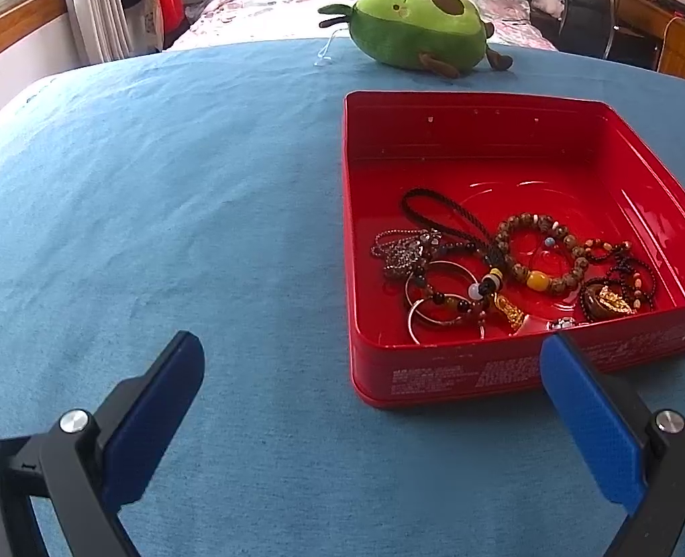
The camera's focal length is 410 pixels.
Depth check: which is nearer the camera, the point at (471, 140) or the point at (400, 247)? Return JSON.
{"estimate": "point at (400, 247)"}
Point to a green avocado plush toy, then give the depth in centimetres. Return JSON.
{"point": [418, 32], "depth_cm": 41.4}
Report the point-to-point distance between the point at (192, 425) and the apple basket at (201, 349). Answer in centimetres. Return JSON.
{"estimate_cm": null}
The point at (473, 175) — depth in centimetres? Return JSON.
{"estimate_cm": 33.1}
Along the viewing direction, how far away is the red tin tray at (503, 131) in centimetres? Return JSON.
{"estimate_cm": 32.1}
